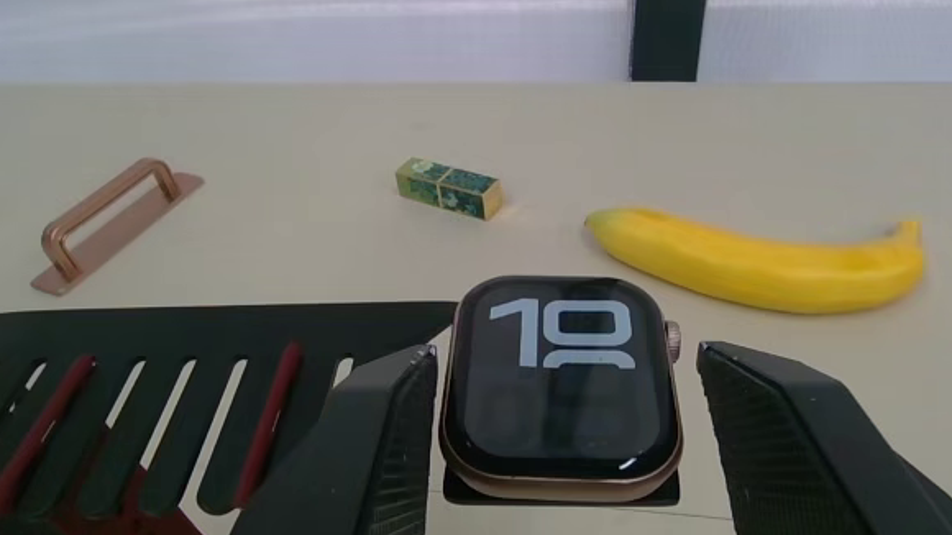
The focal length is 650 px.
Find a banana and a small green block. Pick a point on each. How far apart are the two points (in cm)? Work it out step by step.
Banana: at (750, 263), depth ≈ 33.6 cm
Small green block: at (448, 186), depth ≈ 42.3 cm
Gap across the image ≈ 17.3 cm
Depth gap = 42.3 − 33.6 = 8.7 cm
Distance = √(gap across the image² + depth gap²) = √(17.3² + 8.7²) = 19.4 cm
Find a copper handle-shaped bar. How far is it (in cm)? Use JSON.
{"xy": [109, 219], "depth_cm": 44.4}
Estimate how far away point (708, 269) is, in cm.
34.4
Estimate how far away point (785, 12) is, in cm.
62.9
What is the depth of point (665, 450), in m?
0.089
